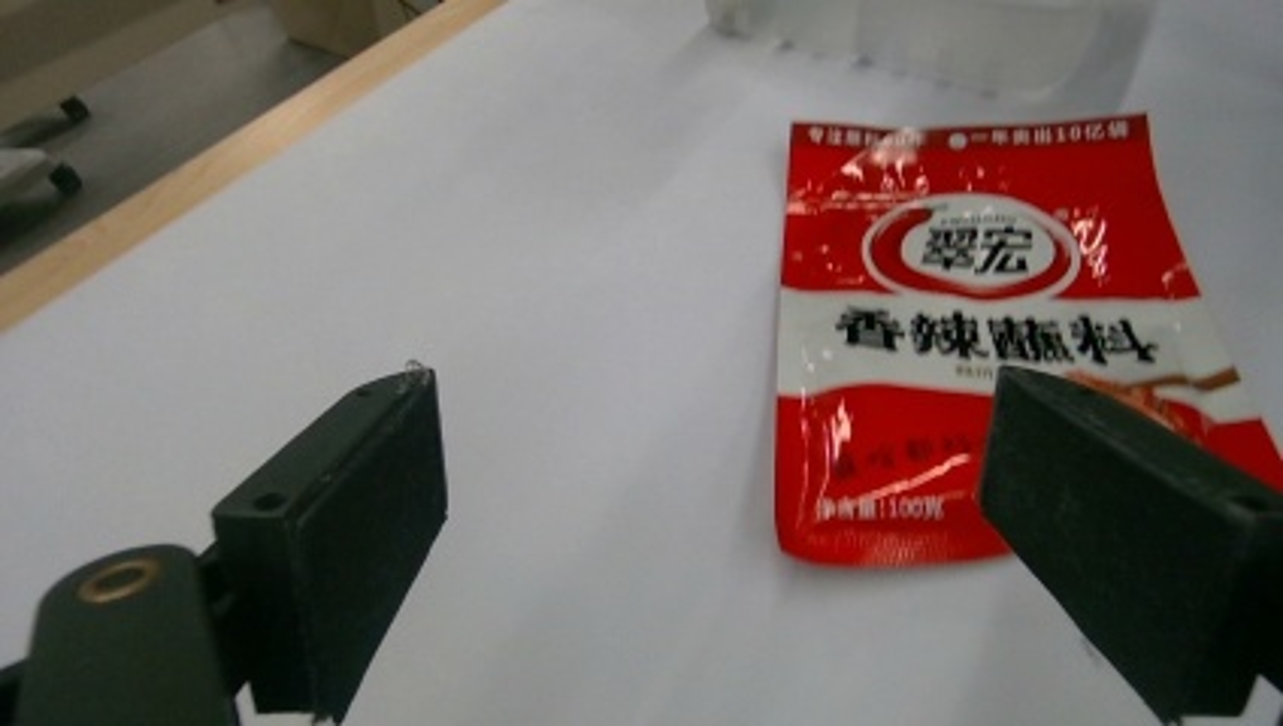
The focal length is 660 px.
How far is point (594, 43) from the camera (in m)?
0.430
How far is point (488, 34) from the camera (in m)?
0.452
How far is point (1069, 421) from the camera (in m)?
0.080
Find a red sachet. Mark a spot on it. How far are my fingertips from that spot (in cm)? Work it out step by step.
Where the fingertips would meet: pixel (698, 406), depth: about 11.4 cm
Red sachet: pixel (981, 325), depth: about 25.4 cm
Forward = object depth - fingertip depth = 25.4 - 11.4 = 14.0 cm
Right of the fingertips: about 12.2 cm
Down from the fingertips: about -2.2 cm
Straight-line distance = sqrt(forward^2 + right^2 + down^2) = sqrt(14.0^2 + 12.2^2 + (-2.2)^2) = 18.7 cm
